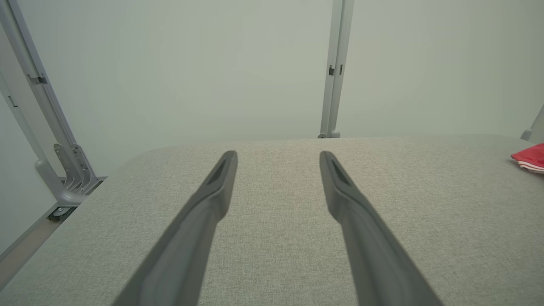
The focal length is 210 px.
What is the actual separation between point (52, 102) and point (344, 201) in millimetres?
1046

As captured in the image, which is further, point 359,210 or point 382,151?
point 382,151

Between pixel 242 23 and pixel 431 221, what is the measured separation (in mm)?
692

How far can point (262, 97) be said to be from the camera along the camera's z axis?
764 millimetres

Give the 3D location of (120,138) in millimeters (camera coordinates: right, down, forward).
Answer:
(-592, -31, 803)

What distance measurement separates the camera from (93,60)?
0.664 metres

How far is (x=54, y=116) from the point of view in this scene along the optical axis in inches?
28.84

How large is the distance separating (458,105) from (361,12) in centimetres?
57.9

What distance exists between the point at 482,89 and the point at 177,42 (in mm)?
1178

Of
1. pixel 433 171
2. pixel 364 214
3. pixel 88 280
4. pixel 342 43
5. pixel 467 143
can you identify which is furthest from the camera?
pixel 342 43

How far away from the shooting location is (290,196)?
1.076ft

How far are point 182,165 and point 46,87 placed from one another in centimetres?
69.9

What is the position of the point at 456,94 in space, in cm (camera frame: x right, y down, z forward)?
(74.5, -21.1, 81.7)

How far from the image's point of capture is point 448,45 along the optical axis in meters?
0.725

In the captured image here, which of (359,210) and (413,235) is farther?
(413,235)

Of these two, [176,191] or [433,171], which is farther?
[433,171]

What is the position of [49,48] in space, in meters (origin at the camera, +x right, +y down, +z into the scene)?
(-0.724, -0.321, 0.632)

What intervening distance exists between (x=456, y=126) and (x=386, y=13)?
596 millimetres

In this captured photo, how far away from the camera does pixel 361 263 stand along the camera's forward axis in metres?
0.064

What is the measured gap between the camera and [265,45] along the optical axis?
68.6cm

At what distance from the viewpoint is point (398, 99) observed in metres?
0.815

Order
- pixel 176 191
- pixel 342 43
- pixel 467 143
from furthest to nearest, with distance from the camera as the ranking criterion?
pixel 342 43, pixel 467 143, pixel 176 191

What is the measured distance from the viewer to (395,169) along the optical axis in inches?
15.24
